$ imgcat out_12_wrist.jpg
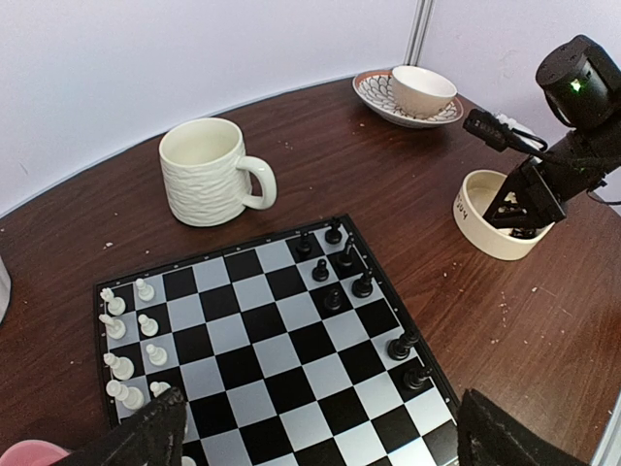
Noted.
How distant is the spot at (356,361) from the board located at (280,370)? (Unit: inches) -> 2.5 inches
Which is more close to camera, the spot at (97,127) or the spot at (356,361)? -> The spot at (356,361)
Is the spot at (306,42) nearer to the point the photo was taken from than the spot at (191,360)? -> No
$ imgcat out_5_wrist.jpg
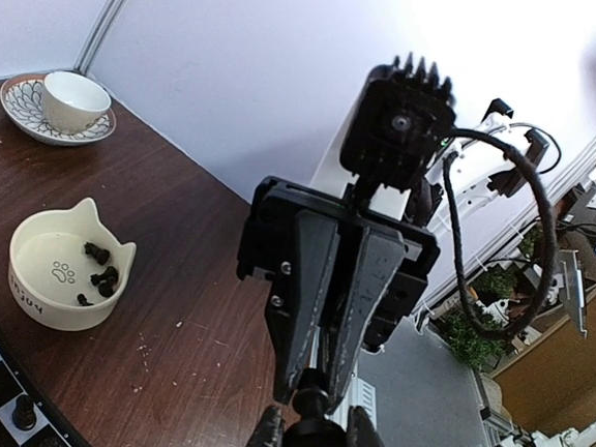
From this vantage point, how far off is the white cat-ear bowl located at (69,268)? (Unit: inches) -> 12.2 inches
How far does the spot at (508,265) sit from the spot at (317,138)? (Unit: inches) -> 21.3 inches
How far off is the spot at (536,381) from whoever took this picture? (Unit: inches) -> 85.4 inches
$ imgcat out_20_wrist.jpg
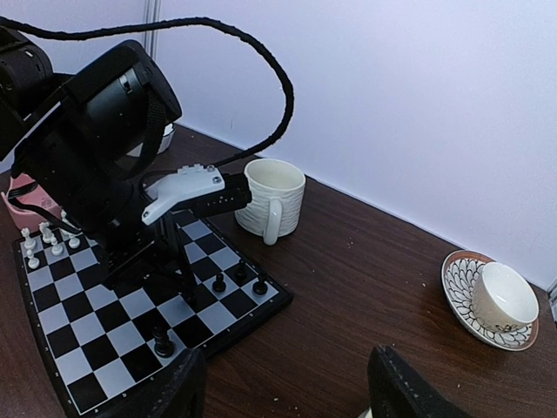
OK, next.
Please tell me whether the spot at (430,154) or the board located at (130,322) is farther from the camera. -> The spot at (430,154)
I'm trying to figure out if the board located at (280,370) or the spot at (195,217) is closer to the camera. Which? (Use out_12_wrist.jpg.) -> The board located at (280,370)
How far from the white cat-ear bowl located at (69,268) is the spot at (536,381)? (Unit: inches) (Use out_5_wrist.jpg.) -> 122.7 inches
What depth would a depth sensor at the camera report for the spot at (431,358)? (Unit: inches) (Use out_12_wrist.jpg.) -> 10.3 inches
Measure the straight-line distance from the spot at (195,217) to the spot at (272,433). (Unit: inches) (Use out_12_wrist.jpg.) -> 9.1 inches
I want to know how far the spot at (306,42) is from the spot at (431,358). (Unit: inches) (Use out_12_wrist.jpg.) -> 22.6 inches
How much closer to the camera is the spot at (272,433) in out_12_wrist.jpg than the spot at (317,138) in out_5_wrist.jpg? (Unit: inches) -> 18.7 inches
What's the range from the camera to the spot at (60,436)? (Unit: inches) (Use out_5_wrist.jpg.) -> 7.3 inches
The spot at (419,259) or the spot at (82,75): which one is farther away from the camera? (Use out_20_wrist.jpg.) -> The spot at (419,259)
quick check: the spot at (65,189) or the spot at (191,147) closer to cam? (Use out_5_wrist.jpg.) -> The spot at (65,189)
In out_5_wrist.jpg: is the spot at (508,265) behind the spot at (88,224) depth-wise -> Yes
